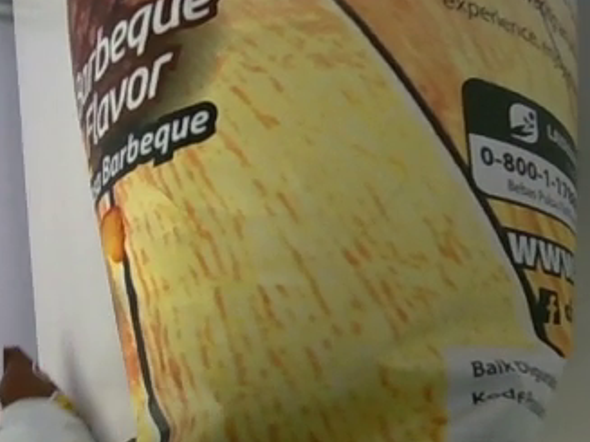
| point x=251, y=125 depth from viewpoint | 8.5 cm |
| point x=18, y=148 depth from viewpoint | 89.4 cm |
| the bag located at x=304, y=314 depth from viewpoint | 7.7 cm |
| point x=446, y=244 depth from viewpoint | 8.0 cm |
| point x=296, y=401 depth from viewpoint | 7.5 cm |
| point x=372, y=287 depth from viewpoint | 7.8 cm |
